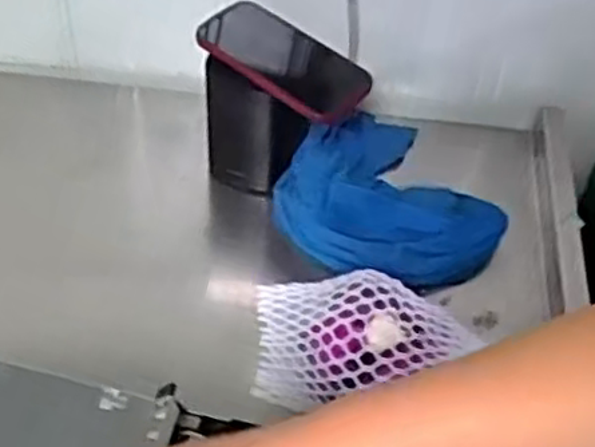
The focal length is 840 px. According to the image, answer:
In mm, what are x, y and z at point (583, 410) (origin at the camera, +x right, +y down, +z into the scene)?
(124, 82, 387)

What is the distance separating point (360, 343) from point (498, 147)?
1.358 ft

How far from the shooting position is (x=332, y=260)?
806 mm

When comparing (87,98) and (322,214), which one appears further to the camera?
(87,98)

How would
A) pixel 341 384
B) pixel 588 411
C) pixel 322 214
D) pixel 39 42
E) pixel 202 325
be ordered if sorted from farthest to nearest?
pixel 202 325, pixel 39 42, pixel 322 214, pixel 341 384, pixel 588 411

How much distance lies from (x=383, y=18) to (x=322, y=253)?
27.5 cm

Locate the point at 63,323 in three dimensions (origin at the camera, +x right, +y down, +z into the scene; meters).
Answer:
(-0.343, 0.147, 1.207)

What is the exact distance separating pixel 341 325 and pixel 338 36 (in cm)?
43.3

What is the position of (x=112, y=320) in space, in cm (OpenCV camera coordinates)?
(-26.9, 14.2, 120.7)

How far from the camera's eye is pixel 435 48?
0.928 m

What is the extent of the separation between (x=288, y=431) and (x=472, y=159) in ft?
2.080

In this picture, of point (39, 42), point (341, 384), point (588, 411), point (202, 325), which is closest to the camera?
point (588, 411)

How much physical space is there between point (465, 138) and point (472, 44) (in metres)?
0.106

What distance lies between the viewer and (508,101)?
96.5cm

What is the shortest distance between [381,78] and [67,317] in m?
0.579

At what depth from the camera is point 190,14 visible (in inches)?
36.17

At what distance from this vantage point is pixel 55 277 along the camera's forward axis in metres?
1.175

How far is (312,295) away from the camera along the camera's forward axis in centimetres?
68.4

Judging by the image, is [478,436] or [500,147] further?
[500,147]

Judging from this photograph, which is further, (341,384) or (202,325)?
(202,325)

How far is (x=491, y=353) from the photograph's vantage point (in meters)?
0.402

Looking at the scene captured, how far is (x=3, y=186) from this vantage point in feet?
3.599

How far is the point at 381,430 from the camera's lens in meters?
0.387
